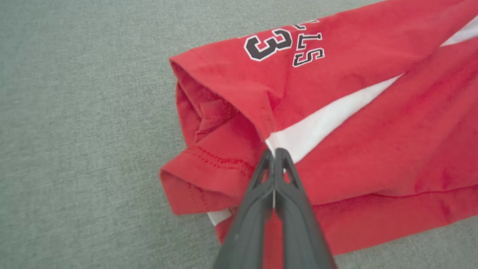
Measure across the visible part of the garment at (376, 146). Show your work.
Real size: about 15.9 cm
Edge pixels: (343, 12), (399, 236)
Size in the image = sqrt((399 - 343)^2 + (236 - 12)^2) = 231 px
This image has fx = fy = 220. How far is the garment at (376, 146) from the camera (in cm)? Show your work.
Depth = focal length * real size / size in the image = 220 * 15.9 / 231 = 15.1 cm
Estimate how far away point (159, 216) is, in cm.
11.4
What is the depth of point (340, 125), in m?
0.134
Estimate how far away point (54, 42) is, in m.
0.155
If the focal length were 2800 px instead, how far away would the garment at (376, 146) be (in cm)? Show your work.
Depth = focal length * real size / size in the image = 2800 * 15.9 / 231 = 192.7 cm
